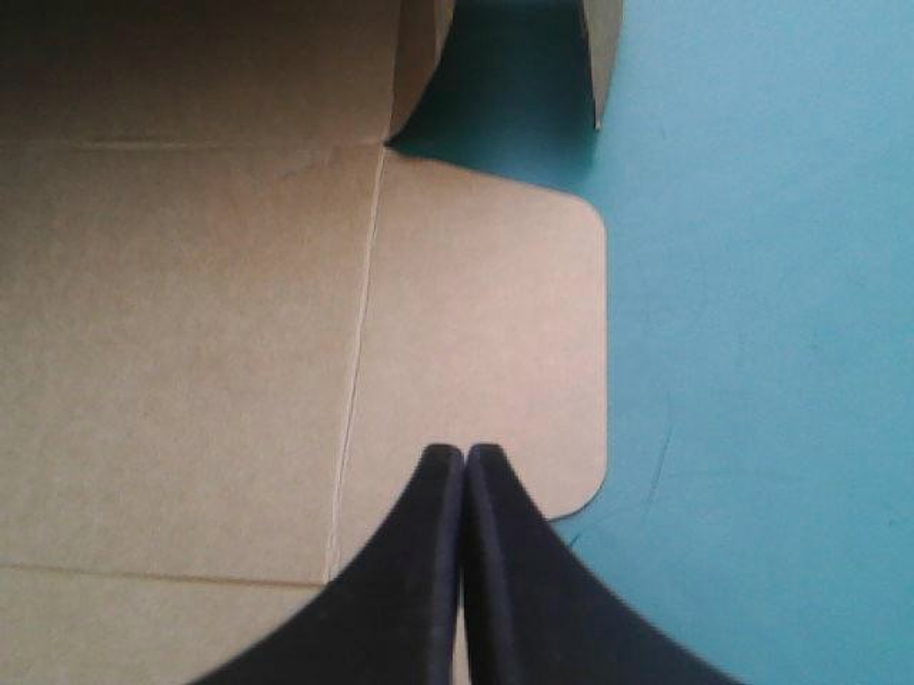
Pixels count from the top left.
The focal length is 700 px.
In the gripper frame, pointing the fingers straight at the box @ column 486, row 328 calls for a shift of 10 mm to the right and 32 mm down.
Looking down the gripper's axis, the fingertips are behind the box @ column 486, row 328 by 154 mm.
